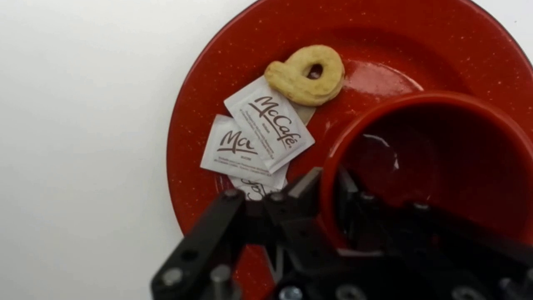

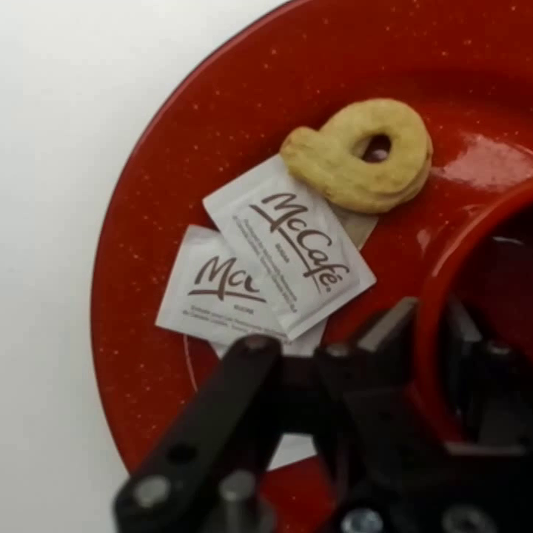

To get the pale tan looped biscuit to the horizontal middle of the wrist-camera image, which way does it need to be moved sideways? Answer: Left
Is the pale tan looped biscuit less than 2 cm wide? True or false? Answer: False
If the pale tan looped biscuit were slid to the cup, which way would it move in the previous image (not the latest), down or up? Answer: Down
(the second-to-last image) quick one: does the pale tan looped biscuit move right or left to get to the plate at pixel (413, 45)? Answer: Right
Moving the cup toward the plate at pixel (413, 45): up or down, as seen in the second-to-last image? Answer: Up
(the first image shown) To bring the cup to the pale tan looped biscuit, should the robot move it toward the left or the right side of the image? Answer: Left
